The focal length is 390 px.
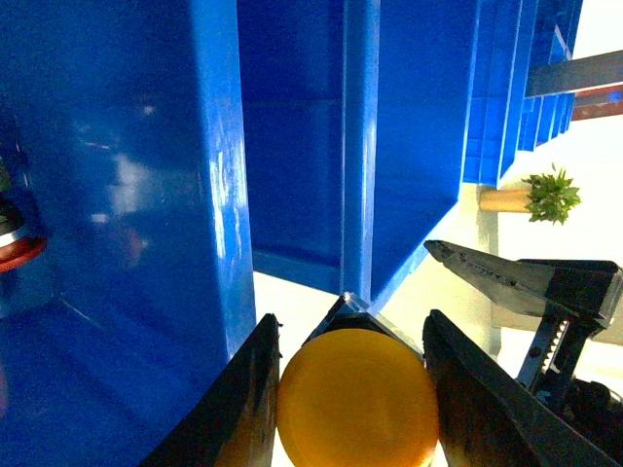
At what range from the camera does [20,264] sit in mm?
225

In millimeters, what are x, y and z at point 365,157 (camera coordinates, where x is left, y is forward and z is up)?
(-30, 217, 46)

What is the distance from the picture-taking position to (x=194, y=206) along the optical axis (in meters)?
0.142

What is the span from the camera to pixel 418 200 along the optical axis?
0.529m

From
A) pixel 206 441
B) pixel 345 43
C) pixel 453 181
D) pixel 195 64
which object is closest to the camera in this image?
pixel 206 441

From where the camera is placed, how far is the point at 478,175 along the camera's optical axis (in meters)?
0.680

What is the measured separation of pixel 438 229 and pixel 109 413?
1.249 feet

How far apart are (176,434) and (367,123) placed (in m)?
0.184

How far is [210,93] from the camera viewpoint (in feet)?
0.410

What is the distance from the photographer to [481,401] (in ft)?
0.231

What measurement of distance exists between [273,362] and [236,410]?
0.067ft

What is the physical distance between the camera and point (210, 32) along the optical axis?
120 millimetres

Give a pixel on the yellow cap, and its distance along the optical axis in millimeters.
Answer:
(355, 409), 81 millimeters

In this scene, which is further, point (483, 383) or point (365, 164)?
point (365, 164)

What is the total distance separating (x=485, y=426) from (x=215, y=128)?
11.2 centimetres

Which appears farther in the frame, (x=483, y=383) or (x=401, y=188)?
(x=401, y=188)

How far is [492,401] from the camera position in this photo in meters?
0.067

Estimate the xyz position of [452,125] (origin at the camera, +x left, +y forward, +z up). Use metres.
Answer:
(-0.180, 0.494, 0.144)
